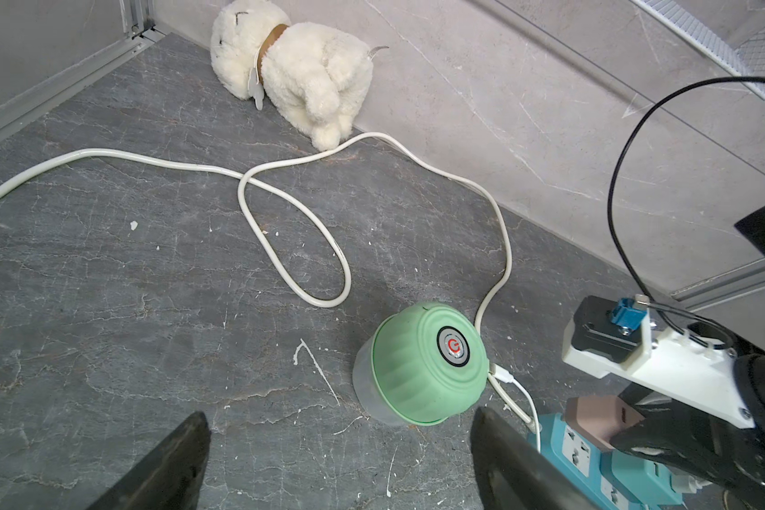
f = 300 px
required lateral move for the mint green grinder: Right
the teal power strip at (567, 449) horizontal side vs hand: Right
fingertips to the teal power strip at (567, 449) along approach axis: 140 mm
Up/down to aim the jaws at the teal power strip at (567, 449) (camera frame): Down
